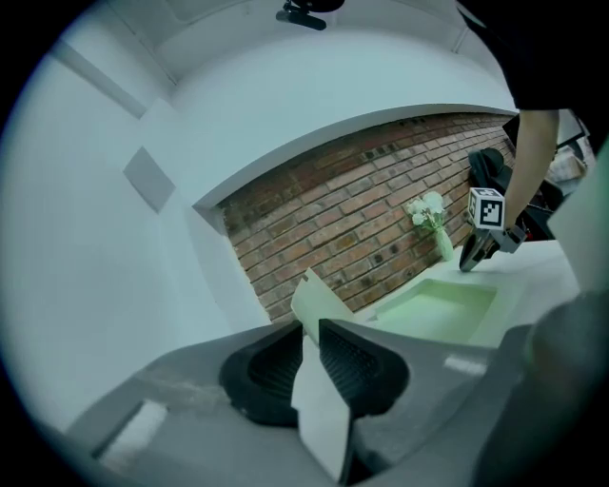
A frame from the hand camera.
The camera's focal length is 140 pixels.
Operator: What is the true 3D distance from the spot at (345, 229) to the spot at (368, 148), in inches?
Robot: ~16.0 inches
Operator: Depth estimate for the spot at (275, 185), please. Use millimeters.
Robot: ~586 millimeters
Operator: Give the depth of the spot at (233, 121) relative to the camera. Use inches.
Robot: ~17.7 inches
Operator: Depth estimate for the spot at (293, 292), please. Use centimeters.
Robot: ~56.1 centimeters
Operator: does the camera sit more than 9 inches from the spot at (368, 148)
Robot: Yep
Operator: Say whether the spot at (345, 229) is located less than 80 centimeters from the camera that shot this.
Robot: Yep
